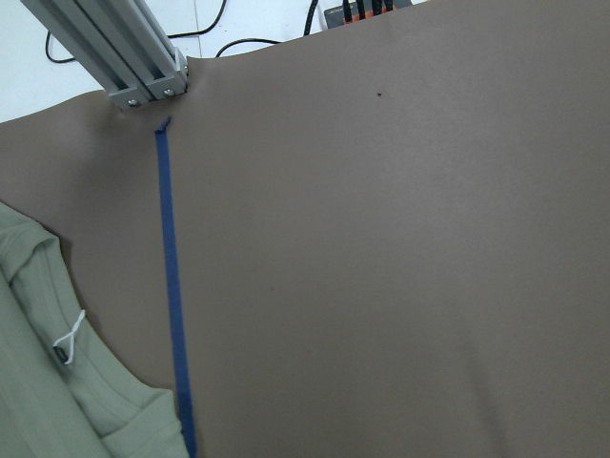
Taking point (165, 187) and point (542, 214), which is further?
point (165, 187)

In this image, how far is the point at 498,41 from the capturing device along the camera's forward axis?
0.35 meters

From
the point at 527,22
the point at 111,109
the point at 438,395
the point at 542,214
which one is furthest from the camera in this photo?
the point at 111,109

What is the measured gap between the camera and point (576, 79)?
32.8 cm

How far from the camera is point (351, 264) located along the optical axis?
31.1 cm

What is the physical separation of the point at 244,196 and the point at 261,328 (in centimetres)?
10.4

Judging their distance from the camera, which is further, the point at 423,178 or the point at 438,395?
the point at 423,178

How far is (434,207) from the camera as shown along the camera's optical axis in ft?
1.03

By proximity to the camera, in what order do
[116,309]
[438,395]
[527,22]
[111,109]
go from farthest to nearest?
[111,109]
[527,22]
[116,309]
[438,395]

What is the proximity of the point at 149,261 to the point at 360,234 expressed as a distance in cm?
16.3

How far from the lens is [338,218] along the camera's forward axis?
324 millimetres

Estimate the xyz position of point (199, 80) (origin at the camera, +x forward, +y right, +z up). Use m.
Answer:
(0.387, -0.094, 0.129)

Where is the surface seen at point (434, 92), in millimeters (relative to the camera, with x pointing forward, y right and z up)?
(346, 100, 106)

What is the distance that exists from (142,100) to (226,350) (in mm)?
224

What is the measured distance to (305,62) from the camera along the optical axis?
0.38 meters

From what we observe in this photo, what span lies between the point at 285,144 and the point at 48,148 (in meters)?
0.22

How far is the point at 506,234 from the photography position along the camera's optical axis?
0.30 metres

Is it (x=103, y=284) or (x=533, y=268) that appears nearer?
(x=533, y=268)

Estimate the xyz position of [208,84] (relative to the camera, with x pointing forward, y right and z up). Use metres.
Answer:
(0.385, -0.086, 0.125)

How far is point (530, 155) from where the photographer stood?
1.033 feet

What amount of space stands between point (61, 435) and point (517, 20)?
1.519 ft

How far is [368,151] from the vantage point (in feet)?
1.11

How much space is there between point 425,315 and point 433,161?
0.11 m
